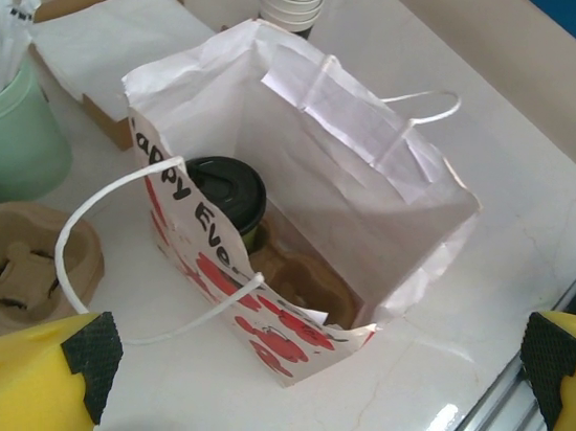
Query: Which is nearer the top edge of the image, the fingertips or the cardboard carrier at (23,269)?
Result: the cardboard carrier at (23,269)
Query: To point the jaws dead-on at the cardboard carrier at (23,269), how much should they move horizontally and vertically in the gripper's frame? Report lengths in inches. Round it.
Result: 10 inches to the left and 6 inches down
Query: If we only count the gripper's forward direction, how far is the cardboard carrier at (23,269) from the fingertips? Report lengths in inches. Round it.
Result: ~9 inches
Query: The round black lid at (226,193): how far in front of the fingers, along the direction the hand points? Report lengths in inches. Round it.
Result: ~10 inches
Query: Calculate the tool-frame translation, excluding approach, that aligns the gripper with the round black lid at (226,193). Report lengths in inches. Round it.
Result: 3 inches to the left and 4 inches down
